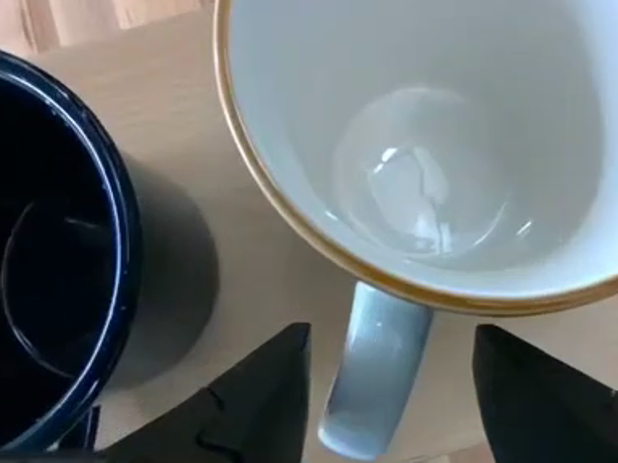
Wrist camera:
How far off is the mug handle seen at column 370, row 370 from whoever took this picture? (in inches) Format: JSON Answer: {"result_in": 3.9}
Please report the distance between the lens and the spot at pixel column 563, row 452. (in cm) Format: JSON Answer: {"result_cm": 6.5}
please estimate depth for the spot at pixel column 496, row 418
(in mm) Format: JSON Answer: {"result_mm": 87}
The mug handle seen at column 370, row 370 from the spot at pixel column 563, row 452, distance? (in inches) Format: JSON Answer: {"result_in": 1.6}
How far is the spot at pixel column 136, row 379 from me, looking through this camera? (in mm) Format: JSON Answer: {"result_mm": 205}
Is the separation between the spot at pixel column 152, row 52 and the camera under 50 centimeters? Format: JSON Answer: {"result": true}
